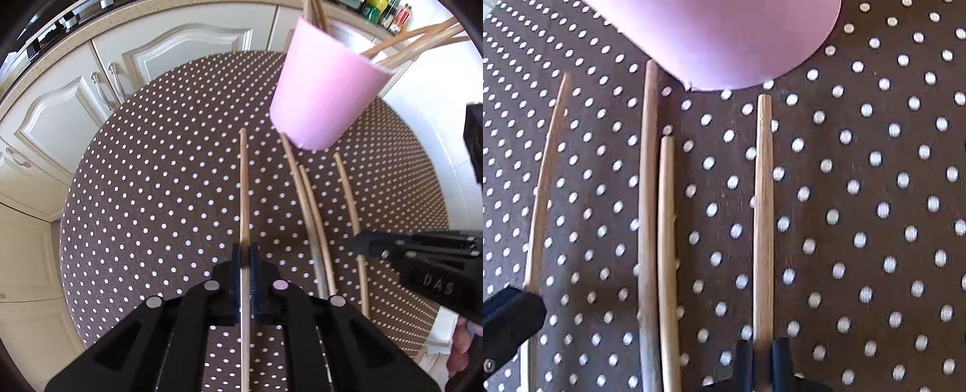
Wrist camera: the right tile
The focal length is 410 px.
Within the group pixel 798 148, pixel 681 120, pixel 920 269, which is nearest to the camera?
pixel 920 269

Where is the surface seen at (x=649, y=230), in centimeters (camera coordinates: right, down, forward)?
(-2.8, 1.2, 14.8)

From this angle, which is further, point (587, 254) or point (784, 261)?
point (587, 254)

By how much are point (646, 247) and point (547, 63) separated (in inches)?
4.73

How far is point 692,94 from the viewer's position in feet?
0.507

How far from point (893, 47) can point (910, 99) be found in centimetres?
2.2

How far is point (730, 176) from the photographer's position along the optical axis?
0.142 metres

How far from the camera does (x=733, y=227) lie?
13.8cm

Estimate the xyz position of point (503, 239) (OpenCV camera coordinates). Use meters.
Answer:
(-0.110, 0.018, 0.180)

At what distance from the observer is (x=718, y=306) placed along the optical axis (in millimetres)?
134

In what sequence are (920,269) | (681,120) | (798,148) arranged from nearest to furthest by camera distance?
(920,269) → (798,148) → (681,120)

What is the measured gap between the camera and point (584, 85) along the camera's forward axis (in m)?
0.179

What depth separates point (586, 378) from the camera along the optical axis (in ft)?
0.486

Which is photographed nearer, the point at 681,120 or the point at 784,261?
the point at 784,261

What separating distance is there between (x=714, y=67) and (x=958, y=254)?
102mm

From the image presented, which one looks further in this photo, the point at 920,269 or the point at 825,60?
the point at 825,60

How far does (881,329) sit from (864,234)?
0.030 metres

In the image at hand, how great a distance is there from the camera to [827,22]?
134 millimetres

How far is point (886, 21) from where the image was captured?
0.131 metres

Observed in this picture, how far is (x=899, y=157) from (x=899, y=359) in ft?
0.207

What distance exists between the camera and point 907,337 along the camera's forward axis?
4.24 inches

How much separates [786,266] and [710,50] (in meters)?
0.075

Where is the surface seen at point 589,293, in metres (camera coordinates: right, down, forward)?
(-0.055, 0.038, 0.154)
